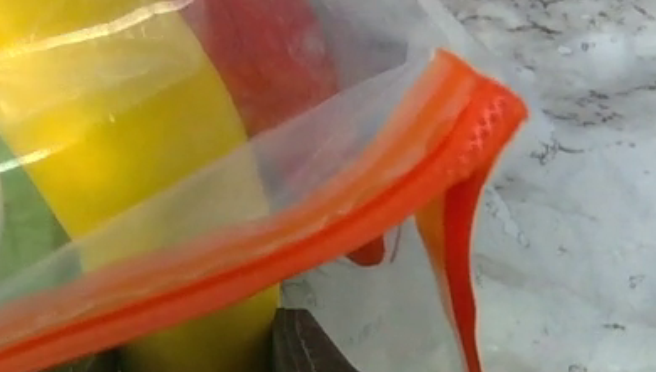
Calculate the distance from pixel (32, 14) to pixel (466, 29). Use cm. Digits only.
10.2
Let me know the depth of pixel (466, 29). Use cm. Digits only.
17.4
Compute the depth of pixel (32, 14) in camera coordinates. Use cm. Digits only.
10.6
